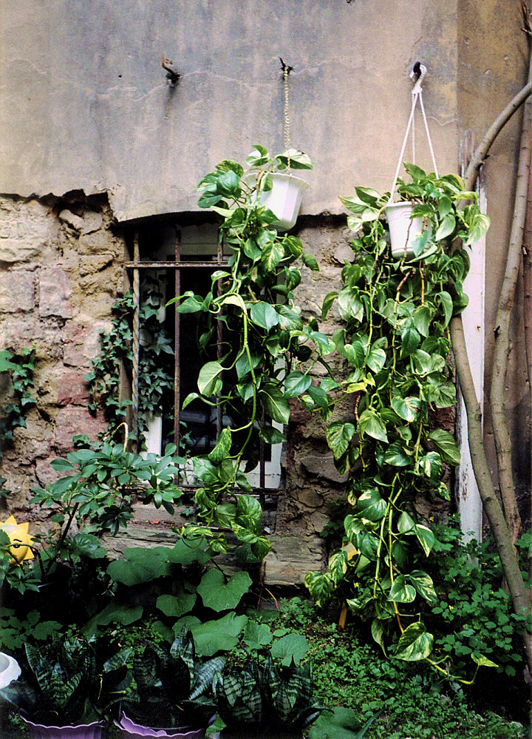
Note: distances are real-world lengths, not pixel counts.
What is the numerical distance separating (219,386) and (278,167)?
1.02 metres

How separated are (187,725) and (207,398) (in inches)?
64.4

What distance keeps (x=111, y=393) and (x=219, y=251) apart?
36.4 inches

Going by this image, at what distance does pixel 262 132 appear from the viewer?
2.78m

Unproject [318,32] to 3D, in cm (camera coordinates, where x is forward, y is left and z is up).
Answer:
(274, -25, 163)

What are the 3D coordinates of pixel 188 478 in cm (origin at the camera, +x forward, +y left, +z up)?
(299, 41, -57)

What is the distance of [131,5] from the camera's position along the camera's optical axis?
2.93 meters

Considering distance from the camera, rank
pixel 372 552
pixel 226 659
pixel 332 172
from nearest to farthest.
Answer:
pixel 226 659, pixel 372 552, pixel 332 172

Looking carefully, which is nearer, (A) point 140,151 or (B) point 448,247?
(B) point 448,247

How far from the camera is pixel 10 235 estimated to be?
3.03m

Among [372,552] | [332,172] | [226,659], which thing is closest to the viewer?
[226,659]

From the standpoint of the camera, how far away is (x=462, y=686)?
85.3 inches

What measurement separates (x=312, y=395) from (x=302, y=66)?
1.64 metres

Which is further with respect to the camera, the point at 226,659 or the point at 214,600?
the point at 214,600

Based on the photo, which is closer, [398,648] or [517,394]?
[398,648]

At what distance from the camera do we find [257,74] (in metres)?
2.79

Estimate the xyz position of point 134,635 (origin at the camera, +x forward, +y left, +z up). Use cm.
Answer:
(241, 56, -113)

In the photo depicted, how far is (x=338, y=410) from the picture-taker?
2.71 metres

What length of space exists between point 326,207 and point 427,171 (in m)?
0.50

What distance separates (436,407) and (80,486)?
5.09ft

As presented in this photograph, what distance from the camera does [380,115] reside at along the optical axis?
2699 mm

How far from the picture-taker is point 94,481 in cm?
235

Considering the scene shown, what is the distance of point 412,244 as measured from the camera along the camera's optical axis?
7.54ft
